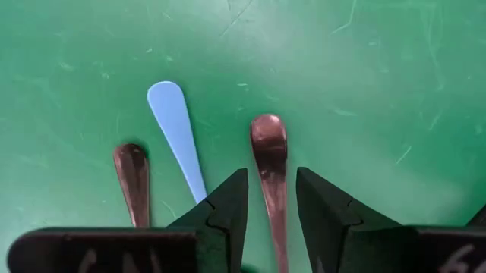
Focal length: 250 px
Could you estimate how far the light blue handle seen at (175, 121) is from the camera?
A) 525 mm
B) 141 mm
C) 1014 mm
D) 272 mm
B
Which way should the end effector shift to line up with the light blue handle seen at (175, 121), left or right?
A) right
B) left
B
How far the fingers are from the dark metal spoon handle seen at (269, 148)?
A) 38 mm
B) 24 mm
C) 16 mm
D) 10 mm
A
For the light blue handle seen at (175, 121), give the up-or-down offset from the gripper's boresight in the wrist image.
15 mm up
